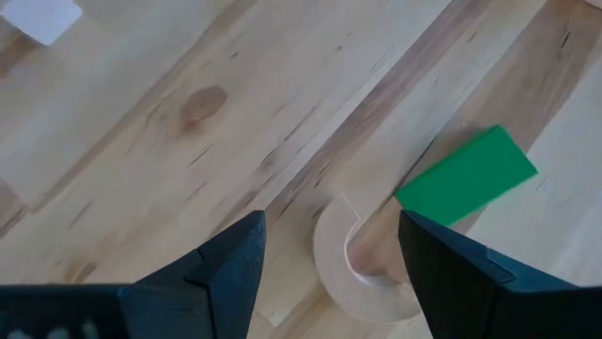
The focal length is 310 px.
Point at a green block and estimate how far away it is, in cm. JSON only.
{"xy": [487, 166], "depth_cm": 15.2}
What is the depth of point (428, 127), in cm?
17.2
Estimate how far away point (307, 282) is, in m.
0.156
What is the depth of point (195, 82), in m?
0.174
